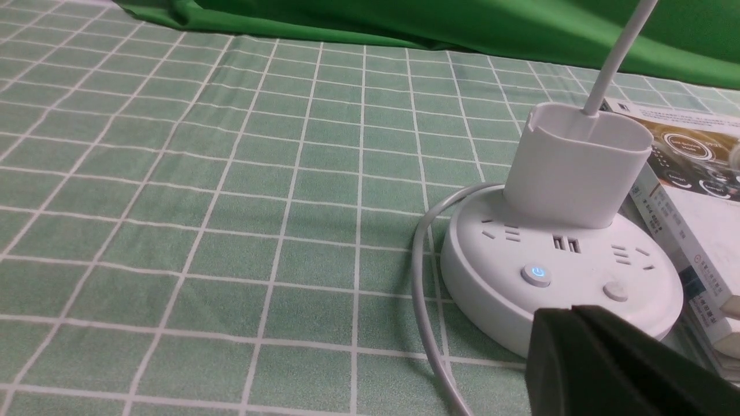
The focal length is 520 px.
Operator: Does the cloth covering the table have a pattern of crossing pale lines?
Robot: Yes, pale lines cross to form a grid on the cloth.
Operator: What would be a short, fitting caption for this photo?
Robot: Round white power strip on checked cloth
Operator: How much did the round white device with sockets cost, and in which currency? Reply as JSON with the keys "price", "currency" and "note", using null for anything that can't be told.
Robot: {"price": null, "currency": null, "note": "The photo can't show what the device cost."}
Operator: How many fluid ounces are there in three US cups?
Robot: 24 fluid ounces
Operator: quick q: the spot at (484,45) farther from cam than the blue-lit button at pixel (535,273)?
Robot: Yes
